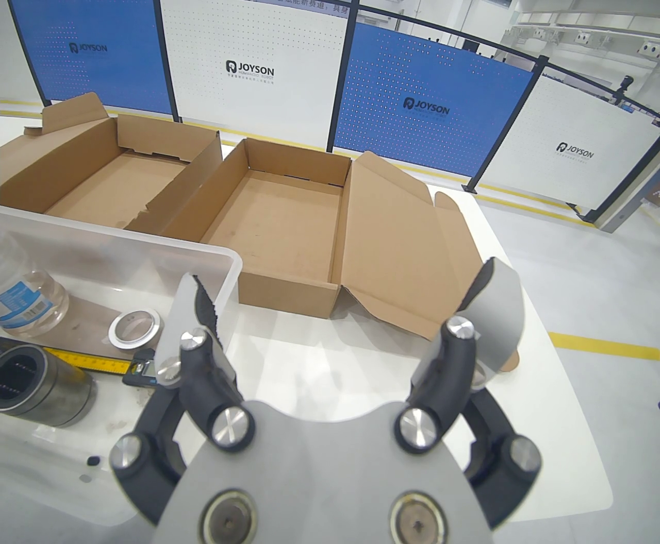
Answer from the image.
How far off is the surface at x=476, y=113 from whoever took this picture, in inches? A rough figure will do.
It's roughly 79 in from the lens.
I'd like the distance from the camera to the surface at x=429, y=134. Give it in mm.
Depth: 2195 mm.
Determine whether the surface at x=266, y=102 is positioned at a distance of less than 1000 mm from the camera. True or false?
False
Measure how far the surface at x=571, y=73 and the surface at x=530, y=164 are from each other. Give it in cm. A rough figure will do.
Roughly 75 cm.
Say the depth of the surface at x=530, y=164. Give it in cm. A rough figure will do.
Looks like 224 cm.
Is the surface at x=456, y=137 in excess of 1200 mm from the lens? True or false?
True
